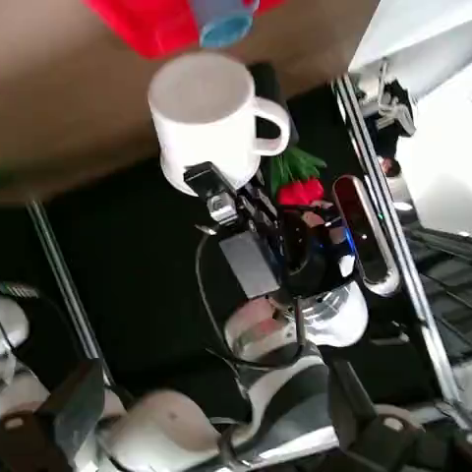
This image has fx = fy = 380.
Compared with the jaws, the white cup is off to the left.
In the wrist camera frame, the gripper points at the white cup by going up.
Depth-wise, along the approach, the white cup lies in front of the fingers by 20 cm.
